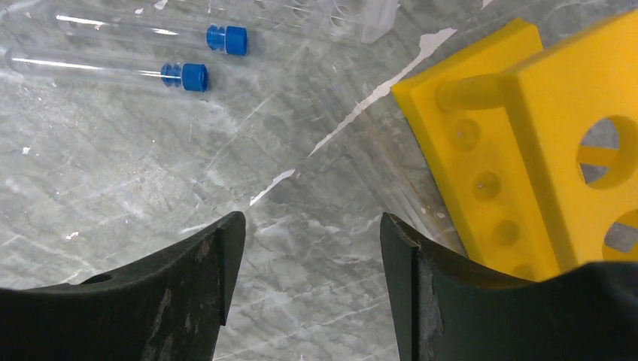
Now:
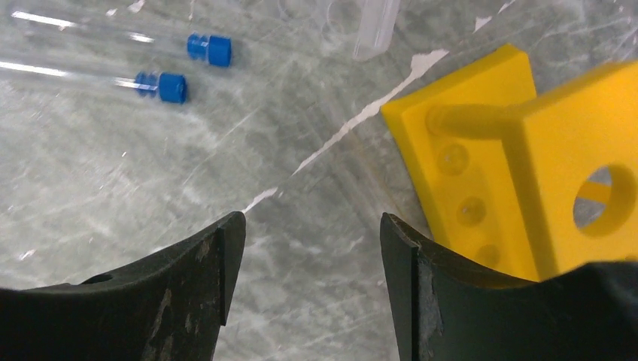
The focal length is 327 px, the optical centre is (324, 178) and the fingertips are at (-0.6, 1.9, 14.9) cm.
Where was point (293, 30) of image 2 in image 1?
[304, 17]
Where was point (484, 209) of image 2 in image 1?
[499, 183]
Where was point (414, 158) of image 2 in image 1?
[426, 135]
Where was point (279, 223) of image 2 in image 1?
[298, 203]
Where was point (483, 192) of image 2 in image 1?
[496, 166]
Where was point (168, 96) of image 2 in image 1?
[191, 86]
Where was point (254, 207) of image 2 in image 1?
[273, 188]
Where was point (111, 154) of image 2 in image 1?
[142, 142]
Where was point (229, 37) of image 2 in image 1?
[245, 27]
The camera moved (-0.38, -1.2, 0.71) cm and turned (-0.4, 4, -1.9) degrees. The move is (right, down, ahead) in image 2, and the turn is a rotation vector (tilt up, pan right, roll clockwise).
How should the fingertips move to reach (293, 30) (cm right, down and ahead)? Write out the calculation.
Same point in image 1: (304, 17)
Lens distortion: small
With the camera's turn undone = (304, 17) rotated by (0.4, -4, 1.9) degrees = (286, 12)
Shift in y = 12 − 30 = -18 px
Pixels from centre = 12 − 178 = -166 px
Depth = (focal length × move down − pixels from centre × move ahead) ÷ shift = (327 × (-1.2) − (-166) × 0.71) ÷ (-18) = (-392.4 − (-117.86)) ÷ (-18) = -274.54 ÷ (-18) = 15.3 cm
Right of the camera = (x − centre x) × depth ÷ focal length = (293 − 324) × 15.3 ÷ 327 = -1.5 cm
Down from the camera = (y − centre y) × depth ÷ focal length = (30 − 178) × 15.3 ÷ 327 = -6.9 cm
Offset = (right, down, depth) − fingertips = (-1.5, -6.9, 15.3) − (-0.6, 1.9, 14.9) = (-0.9, -8.8, 0.4) cm
Between the fingers? no
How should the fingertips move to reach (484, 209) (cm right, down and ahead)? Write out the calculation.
Same point in image 1: (499, 183)
Lens distortion: small
With the camera's turn undone = (499, 183) rotated by (0.4, -4, 1.9) degrees = (470, 186)
Shift in y = 186 − 209 = -23 px
Pixels from centre = 186 − 178 = 8 px
Depth = (focal length × move down − pixels from centre × move ahead) ÷ shift = (327 × (-1.2) − 8 × 0.71) ÷ (-23) = (-392.4 − 5.68) ÷ (-23) = -398.08 ÷ (-23) = 17.3 cm
Right of the camera = (x − centre x) × depth ÷ focal length = (484 − 324) × 17.3 ÷ 327 = 8.5 cm
Down from the camera = (y − centre y) × depth ÷ focal length = (209 − 178) × 17.3 ÷ 327 = 1.6 cm
Offset = (right, down, depth) − fingertips = (8.5, 1.6, 17.3) − (-0.6, 1.9, 14.9) = (9.1, -0.3, 2.4) cm
Between the fingers? no
